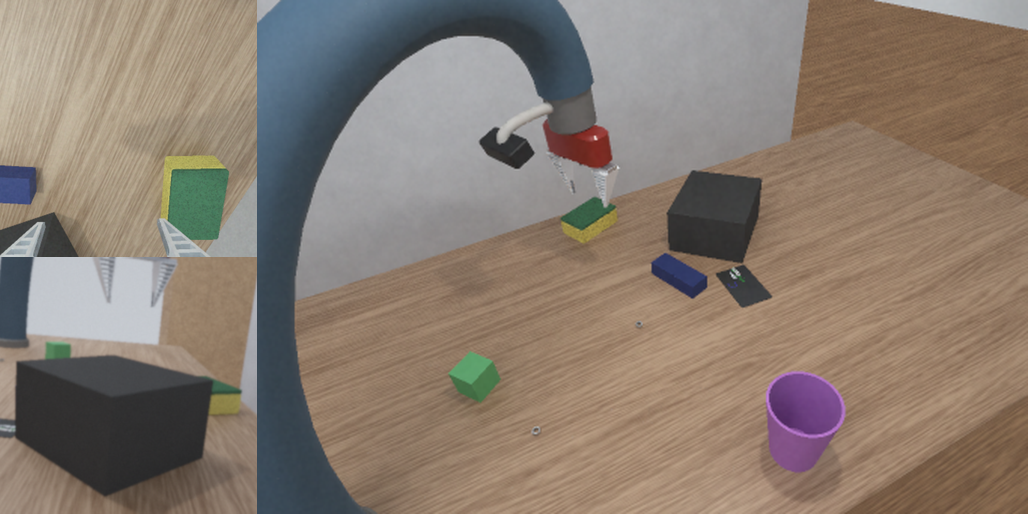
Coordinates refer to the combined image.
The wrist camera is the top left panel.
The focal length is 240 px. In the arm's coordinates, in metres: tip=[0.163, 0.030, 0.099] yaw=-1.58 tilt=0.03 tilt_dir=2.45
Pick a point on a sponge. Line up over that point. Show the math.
Sponge: at (194, 195)
Where the gripper would land: (102, 134)
Offset right in the picture ≈ 0.098 m
Offset up in the picture ≈ -0.057 m
Picture right, in the arm's axes = (cos(yaw), sin(yaw)) = (cos(-1.58), sin(-1.58)) = (-0.009, -1.000)
Picture up, in the arm's axes = (-sin(yaw), cos(yaw)) = (1.000, -0.009)
Move = offset right × picture right + offset up × picture up = 0.098 × (-0.009, -1.000) + (-0.057) × (1.000, -0.009) = (-0.058, -0.097) m
Target = tip + move = (0.163, 0.030) + (-0.058, -0.097) = (0.105, -0.067) m
Length of the move = √((-0.058)² + (-0.097)²) = 0.113 m
Lined up already (within 0.02 m)? 0.113 ≥ 0.02, so no
